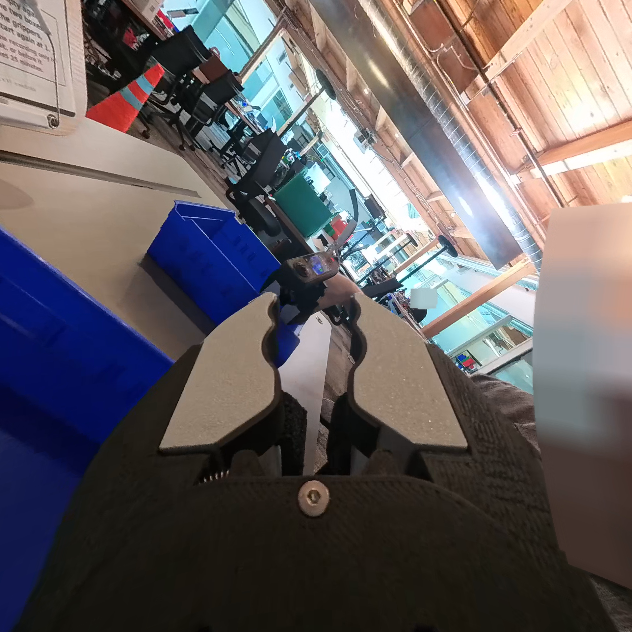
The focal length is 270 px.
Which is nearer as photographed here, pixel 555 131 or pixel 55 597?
pixel 55 597

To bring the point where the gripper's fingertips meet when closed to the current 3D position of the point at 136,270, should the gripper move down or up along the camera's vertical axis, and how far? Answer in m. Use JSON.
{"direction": "up", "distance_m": 0.056}

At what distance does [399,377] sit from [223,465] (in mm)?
53

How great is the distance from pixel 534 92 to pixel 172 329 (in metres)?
4.48

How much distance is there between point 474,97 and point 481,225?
5.492ft

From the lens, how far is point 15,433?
19.0cm

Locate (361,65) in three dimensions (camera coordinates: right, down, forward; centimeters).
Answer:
(63.1, -347.6, 367.2)

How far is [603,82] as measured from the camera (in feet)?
7.74

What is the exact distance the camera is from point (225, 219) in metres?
0.57

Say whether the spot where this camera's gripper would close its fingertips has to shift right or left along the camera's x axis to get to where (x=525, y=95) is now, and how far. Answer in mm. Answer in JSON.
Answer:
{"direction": "right", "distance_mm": 2447}

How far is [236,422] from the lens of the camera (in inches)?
2.64

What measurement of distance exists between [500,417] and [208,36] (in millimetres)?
7446

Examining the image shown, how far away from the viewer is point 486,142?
3.42 meters

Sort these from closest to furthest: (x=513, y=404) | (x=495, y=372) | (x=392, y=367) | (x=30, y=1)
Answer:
(x=392, y=367) → (x=30, y=1) → (x=513, y=404) → (x=495, y=372)

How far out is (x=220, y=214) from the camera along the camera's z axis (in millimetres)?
532

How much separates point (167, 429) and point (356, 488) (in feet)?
0.15

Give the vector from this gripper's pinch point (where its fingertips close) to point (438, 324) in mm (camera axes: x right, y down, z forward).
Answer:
(2027, 143, 4251)

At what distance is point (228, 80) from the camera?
2.99 meters

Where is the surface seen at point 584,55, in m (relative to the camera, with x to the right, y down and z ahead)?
(2.368, -2.301, 2.339)

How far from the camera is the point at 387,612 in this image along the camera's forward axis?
3.8 cm

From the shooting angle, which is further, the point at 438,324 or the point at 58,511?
the point at 438,324

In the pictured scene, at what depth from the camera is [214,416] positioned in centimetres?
6.9

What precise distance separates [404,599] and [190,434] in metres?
0.05

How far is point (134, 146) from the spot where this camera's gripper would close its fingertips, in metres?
0.77

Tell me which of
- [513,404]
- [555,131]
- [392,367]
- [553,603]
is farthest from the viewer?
[555,131]

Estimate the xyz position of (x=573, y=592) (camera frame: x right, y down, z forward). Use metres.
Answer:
(0.040, 0.044, 0.042)

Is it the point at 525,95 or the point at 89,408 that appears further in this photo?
the point at 525,95
